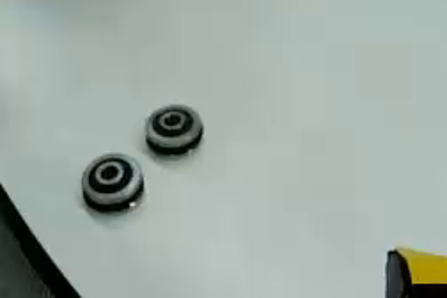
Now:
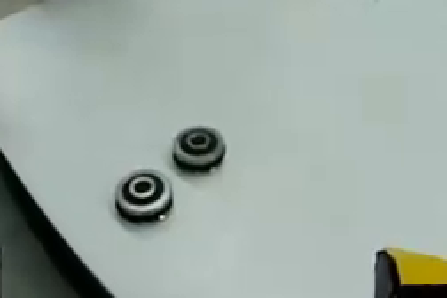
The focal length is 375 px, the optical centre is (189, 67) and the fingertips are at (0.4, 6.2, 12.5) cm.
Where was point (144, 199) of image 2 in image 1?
[111, 186]
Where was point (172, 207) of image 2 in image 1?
[143, 193]
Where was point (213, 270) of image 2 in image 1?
[184, 260]
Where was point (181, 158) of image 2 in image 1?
[154, 140]
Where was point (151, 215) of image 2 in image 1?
[120, 203]
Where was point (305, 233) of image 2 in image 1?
[286, 220]
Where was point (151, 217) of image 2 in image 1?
[120, 205]
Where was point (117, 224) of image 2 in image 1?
[84, 213]
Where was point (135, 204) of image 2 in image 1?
[102, 192]
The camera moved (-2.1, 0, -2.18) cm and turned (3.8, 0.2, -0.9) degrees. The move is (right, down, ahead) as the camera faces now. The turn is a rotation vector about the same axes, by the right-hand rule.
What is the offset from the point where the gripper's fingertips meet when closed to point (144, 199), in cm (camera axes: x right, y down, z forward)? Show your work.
Same point in image 1: (111, 186)
Lens distortion: small
Corrected for the turn = (111, 186) rotated by (-3.8, -0.2, 0.9) degrees = (106, 213)
Shift in x = 106 − 144 = -38 px
Pixels from centre = 106 − 189 = -83 px
Depth = (focal length × move right − pixels from centre × move ahead) ÷ shift = (375 × (-2.1) − (-83) × (-2.18)) ÷ (-38) = (-787.5 − 180.94) ÷ (-38) = -968.44 ÷ (-38) = 25.5 cm
Right of the camera ≈ -3.2 cm
Down from the camera ≈ 9.4 cm
From the fingertips = (right, down, depth) − fingertips = (-3.2, 9.4, 25.5) − (0.4, 6.2, 12.5) = (-3.6, 3.2, 13.0) cm
Between the fingers? no
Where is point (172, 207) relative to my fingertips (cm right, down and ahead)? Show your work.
Same point in image 1: (143, 193)
Lens distortion: small
Corrected for the turn = (143, 193) rotated by (-3.8, -0.2, 0.9) degrees = (138, 221)
Shift in x = 138 − 172 = -34 px
Pixels from centre = 138 − 189 = -51 px
Depth = (focal length × move right − pixels from centre × move ahead) ÷ shift = (375 × (-2.1) − (-51) × (-2.18)) ÷ (-34) = (-787.5 − 111.18) ÷ (-34) = -898.68 ÷ (-34) = 26.4 cm
Right of the camera ≈ -1.3 cm
Down from the camera ≈ 10.4 cm
From the fingertips = (right, down, depth) − fingertips = (-1.3, 10.4, 26.4) − (0.4, 6.2, 12.5) = (-1.7, 4.2, 13.9) cm
Between the fingers? no
